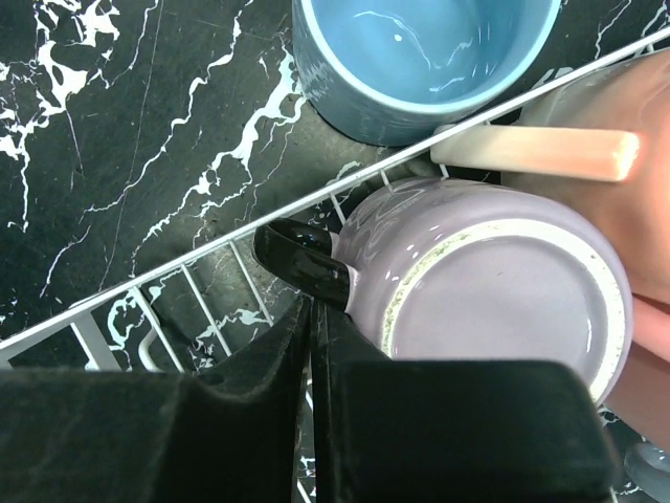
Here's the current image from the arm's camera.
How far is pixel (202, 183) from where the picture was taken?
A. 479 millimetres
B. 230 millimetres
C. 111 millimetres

B

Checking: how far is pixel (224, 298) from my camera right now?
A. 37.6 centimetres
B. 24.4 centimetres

B

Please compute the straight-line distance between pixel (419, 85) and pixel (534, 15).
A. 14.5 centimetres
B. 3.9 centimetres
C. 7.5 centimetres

C

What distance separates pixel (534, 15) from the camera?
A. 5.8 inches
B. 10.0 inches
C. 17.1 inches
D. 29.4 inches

A

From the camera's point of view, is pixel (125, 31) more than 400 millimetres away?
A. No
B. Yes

A

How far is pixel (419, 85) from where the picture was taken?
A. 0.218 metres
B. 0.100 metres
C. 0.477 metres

A

